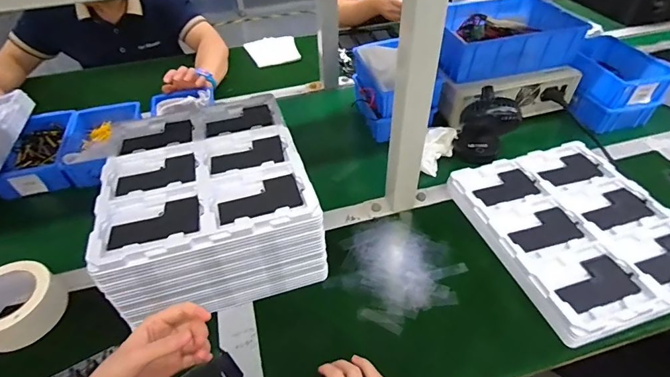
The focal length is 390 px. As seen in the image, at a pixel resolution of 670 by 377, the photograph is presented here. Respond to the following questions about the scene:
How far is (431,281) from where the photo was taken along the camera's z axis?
566 millimetres

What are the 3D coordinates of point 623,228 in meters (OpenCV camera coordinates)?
(0.437, 0.062, 0.591)

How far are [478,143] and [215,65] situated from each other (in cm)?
67.3

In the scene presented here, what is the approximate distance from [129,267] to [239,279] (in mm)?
136

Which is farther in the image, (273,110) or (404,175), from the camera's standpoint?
(273,110)

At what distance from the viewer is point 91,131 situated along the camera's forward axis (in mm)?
840

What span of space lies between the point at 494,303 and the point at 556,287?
0.265 feet

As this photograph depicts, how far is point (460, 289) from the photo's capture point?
557 millimetres

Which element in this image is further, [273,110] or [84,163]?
[84,163]

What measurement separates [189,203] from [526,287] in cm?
47.4

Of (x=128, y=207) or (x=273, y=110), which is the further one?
(x=273, y=110)

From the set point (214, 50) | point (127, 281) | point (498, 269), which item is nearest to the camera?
point (127, 281)

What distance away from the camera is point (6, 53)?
3.545 feet

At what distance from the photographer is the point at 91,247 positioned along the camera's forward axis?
455 millimetres

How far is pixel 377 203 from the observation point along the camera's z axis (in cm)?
67.3

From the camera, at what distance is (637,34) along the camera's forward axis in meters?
1.068

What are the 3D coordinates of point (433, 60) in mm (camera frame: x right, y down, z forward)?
(122, -158, 488)

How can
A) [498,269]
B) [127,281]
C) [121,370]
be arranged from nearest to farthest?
[121,370], [127,281], [498,269]

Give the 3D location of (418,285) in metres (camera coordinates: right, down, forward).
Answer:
(0.121, 0.142, 0.562)

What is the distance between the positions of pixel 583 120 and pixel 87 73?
4.305ft

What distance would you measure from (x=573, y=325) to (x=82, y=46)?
4.519 feet

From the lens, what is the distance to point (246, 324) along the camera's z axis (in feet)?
1.734

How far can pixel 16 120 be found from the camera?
79.4 cm
